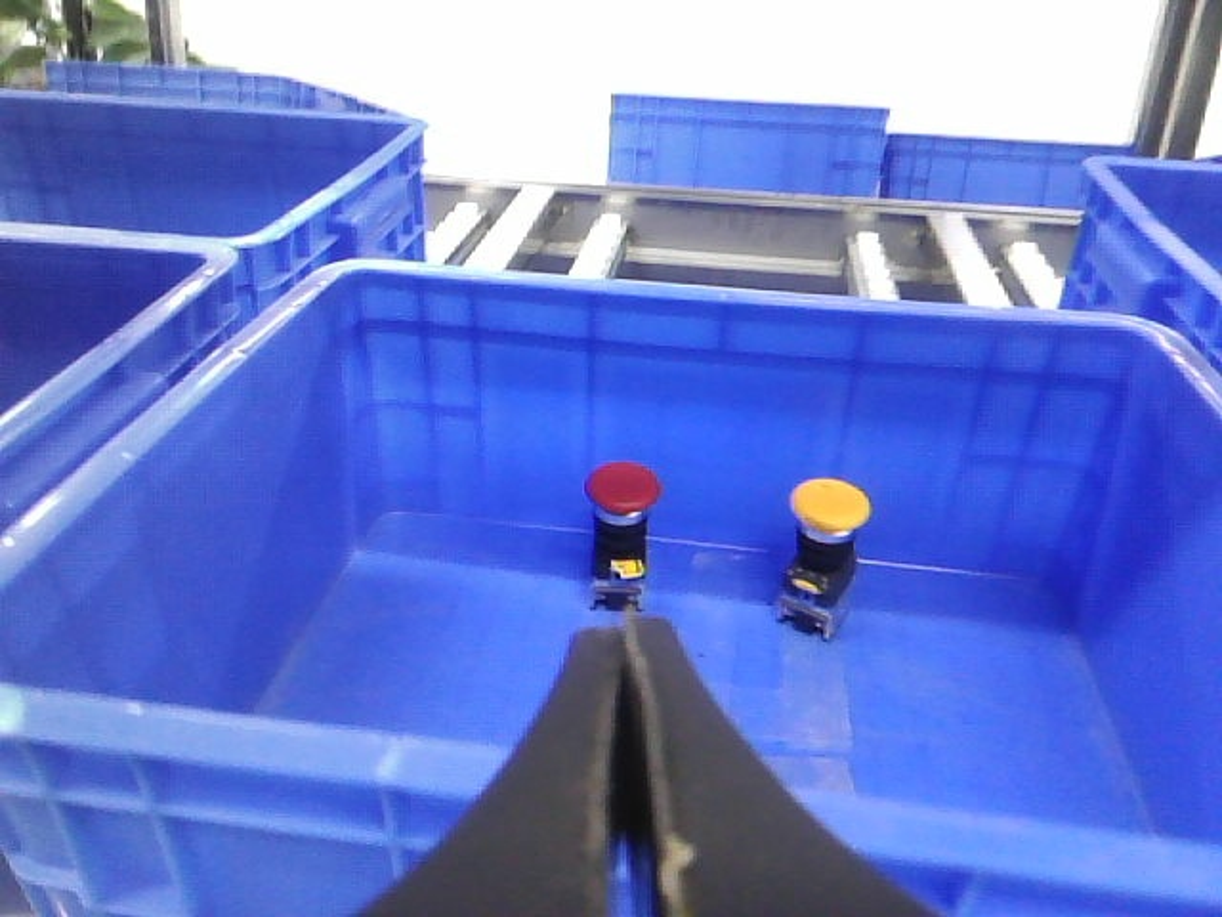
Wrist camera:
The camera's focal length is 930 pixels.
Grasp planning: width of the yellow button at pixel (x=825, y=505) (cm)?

~3.8cm

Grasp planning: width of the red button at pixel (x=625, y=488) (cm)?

~3.9cm

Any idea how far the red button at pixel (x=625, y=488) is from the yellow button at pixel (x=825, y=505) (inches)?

~3.9in

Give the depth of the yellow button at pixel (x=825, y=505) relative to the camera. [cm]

~45.6cm

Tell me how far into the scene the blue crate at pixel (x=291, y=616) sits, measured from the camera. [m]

~0.464m

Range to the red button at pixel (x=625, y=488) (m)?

~0.469m

